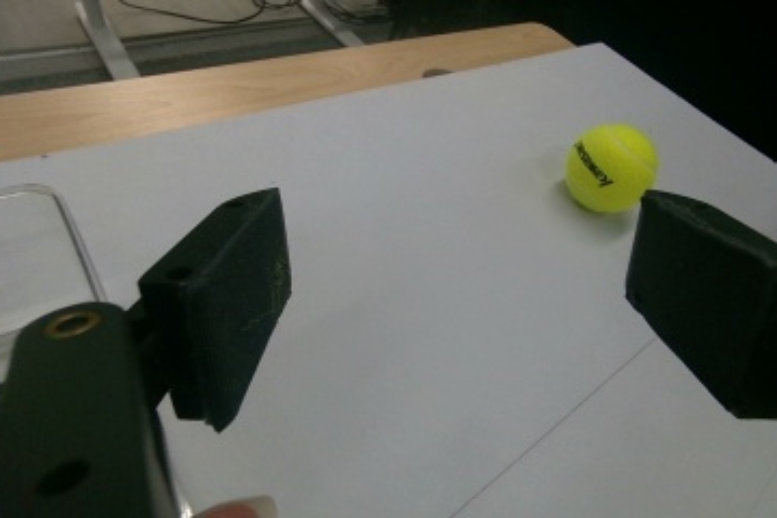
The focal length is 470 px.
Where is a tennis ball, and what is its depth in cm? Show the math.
Position in the image: (611, 158)
Opposite edges: (566, 167), (657, 167)
Size in the image = 657 − 566 = 91 px
Physical size ≈ 6.3 cm
Distance = focal length × physical size / size in the image = 470 × 6.3 / 91 = 32.5 cm
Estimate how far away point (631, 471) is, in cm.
23.9
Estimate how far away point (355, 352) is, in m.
0.24
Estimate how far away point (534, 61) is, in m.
0.52
